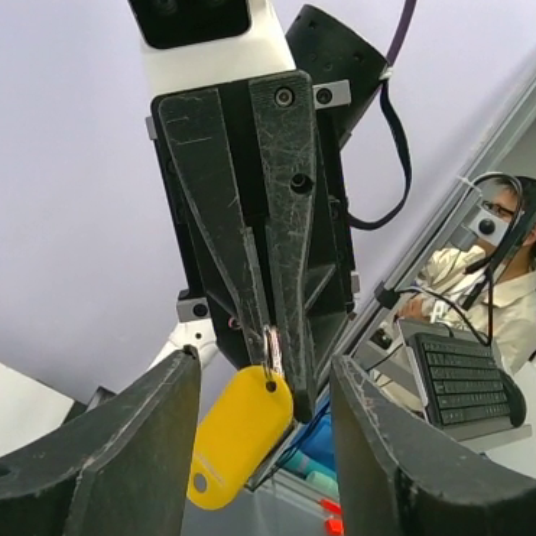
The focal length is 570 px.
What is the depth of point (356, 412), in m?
0.100
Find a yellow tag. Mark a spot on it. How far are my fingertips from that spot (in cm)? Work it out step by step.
Where the fingertips would meet: pixel (261, 363), depth ≈ 14.9 cm
Yellow tag: pixel (249, 418), depth ≈ 15.6 cm
Ahead = object depth − fingertip depth = 15.6 − 14.9 = 0.7 cm
Right of the fingertips ≈ -0.4 cm
Down from the fingertips ≈ 1.6 cm
Distance = √(ahead² + right² + down²) = √(0.7² + (-0.4)² + 1.6²) = 1.8 cm
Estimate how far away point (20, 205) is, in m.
0.814
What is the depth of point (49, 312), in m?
0.872
